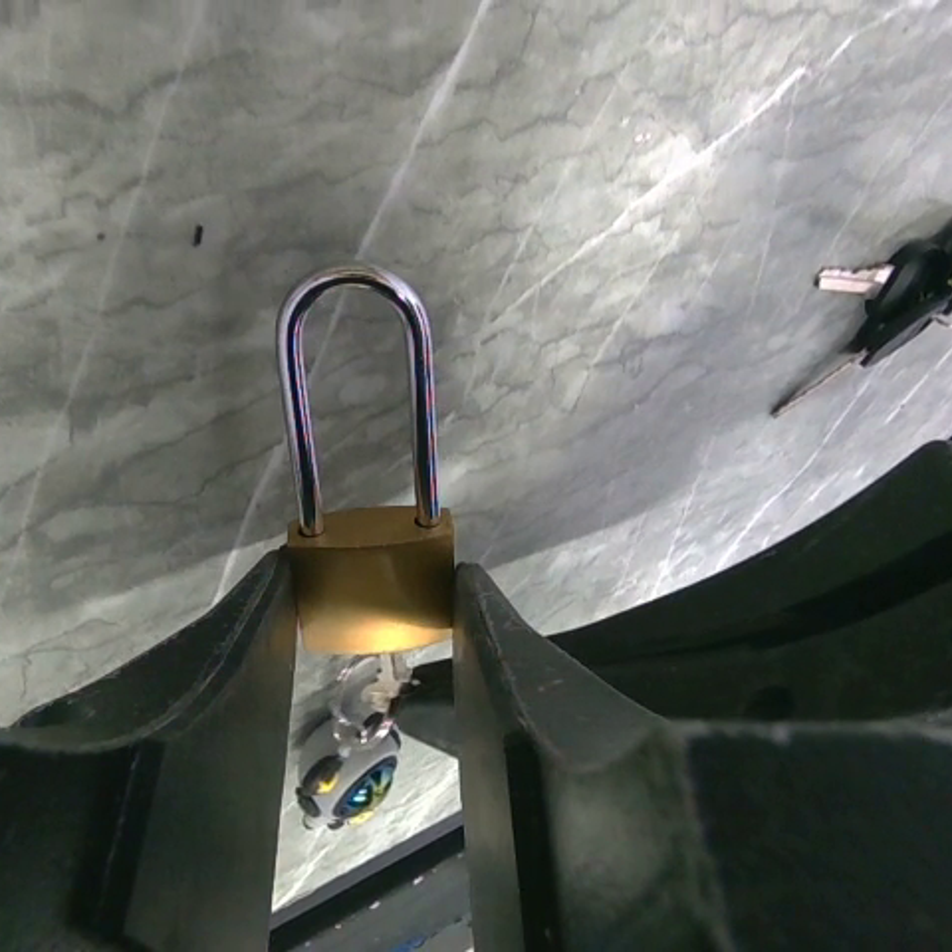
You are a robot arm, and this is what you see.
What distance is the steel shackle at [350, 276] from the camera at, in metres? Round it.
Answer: The camera is 0.12 m from the steel shackle at [350, 276].
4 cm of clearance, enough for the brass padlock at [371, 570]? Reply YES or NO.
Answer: YES
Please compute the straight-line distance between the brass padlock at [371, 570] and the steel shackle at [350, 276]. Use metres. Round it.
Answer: Approximately 0.05 m.
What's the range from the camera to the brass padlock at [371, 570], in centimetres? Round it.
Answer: Roughly 14 cm from the viewpoint.
